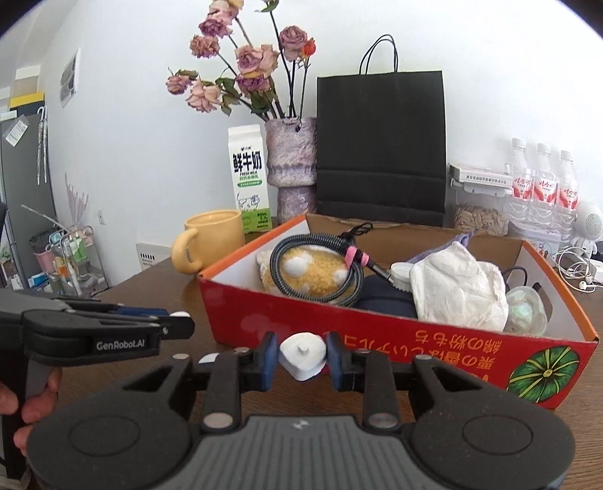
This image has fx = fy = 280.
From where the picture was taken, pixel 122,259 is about 129.0 centimeters away.
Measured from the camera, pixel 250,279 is 28.8 centimeters away.
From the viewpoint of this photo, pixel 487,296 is 18.4 centimeters away.
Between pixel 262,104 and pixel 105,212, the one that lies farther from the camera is pixel 105,212.
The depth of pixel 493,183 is 35.4 centimeters.
